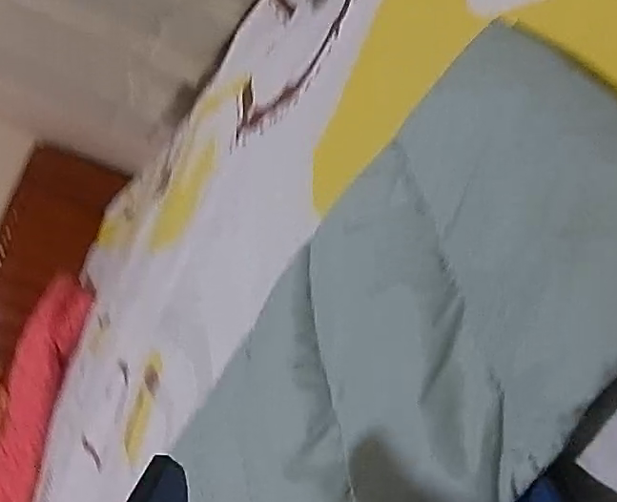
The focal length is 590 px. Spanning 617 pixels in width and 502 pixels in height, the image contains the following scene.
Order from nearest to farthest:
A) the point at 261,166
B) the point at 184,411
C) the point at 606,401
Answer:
the point at 606,401
the point at 184,411
the point at 261,166

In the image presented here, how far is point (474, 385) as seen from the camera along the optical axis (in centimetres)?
11.5

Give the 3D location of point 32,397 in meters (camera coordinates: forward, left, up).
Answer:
(1.247, 0.661, -0.329)

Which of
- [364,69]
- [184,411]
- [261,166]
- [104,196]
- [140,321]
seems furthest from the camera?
[104,196]

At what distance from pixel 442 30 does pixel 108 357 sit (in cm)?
63.8

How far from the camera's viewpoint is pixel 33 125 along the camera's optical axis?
1.62 meters

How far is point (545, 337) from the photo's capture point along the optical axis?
10.4 centimetres

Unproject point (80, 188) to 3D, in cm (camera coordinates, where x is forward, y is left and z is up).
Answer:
(175.1, 72.2, 20.9)

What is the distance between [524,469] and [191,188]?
0.53 m

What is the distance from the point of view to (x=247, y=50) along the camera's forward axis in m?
0.60

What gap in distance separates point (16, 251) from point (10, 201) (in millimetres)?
161

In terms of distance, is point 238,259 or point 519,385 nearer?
point 519,385

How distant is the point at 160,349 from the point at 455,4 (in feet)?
1.06

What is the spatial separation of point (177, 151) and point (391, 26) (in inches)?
26.11

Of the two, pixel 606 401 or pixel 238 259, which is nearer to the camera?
pixel 606 401

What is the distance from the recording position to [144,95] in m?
0.88

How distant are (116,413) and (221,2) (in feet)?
1.40

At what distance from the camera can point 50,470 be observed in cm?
97.4

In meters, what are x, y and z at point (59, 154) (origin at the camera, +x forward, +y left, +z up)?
(1.744, 0.799, 0.324)

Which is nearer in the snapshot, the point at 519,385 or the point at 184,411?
the point at 519,385

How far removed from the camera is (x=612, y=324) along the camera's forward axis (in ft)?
0.30

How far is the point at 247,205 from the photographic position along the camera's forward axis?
35.0 centimetres

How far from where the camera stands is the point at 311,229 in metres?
0.24
